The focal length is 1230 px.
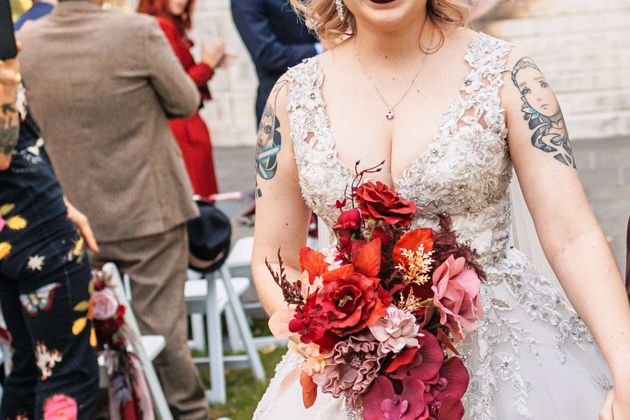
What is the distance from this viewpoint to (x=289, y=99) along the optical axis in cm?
341

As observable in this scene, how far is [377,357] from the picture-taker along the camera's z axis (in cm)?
270

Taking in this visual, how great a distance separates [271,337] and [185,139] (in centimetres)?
171

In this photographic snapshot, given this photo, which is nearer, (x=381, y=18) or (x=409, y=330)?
(x=409, y=330)

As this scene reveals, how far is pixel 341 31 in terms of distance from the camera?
3542mm

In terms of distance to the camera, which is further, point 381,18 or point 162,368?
point 162,368

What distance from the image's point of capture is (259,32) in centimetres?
866

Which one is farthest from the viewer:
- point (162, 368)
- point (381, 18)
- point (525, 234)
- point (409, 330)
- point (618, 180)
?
point (618, 180)

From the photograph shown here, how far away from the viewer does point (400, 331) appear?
8.82 feet

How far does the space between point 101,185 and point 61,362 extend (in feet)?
4.11

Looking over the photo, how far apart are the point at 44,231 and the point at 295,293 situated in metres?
2.57

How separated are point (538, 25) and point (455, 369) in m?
16.3

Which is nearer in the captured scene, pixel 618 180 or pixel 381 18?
pixel 381 18

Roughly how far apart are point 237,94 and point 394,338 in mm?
16453

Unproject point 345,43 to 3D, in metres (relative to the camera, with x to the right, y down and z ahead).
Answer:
(0.09, -0.47, 3.50)

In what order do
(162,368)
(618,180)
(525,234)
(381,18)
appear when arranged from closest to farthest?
(381,18) → (525,234) → (162,368) → (618,180)

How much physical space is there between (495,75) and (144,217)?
11.2 feet

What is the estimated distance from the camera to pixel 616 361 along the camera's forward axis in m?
2.71

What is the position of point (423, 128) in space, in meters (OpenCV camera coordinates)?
(0.28, -0.21, 3.21)

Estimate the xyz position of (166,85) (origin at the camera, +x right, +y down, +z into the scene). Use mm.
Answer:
(-733, -619, 6275)

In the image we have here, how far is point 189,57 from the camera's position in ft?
29.2

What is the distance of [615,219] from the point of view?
32.0ft

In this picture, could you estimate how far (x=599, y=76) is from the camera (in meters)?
16.9
